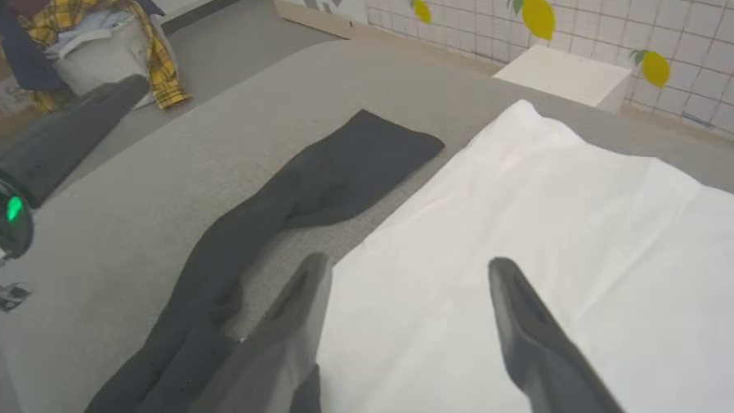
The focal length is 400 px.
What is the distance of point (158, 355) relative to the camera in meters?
0.241

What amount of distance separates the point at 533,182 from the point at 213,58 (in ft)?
4.803

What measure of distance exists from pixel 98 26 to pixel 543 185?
1358mm

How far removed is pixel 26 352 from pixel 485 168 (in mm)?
361

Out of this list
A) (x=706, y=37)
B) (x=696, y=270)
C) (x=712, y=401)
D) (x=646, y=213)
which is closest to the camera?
(x=712, y=401)

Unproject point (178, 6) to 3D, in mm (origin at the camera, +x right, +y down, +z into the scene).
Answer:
(-781, -830, 1750)

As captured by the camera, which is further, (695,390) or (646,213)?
(646,213)

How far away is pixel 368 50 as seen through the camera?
20.84 inches

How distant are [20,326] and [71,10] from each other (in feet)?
3.864

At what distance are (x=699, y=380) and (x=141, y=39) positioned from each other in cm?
149.3

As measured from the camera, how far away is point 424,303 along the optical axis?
24.1 cm

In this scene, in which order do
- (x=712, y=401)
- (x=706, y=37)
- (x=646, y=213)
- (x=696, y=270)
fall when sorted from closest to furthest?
(x=712, y=401), (x=696, y=270), (x=646, y=213), (x=706, y=37)

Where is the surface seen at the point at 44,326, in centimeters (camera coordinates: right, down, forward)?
(-23.7, 8.8, 29.9)

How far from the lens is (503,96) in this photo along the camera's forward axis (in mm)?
389

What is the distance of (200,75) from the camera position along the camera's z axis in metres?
1.419

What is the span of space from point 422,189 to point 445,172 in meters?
0.025

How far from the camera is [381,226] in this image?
29.1cm

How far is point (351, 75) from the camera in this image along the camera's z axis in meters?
0.483

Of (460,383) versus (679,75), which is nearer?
(460,383)

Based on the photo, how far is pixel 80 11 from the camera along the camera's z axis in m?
1.154

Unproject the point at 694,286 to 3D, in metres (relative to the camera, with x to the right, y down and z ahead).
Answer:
(0.186, 0.045, 0.212)

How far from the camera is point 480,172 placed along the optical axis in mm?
312

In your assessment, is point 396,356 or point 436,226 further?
point 436,226
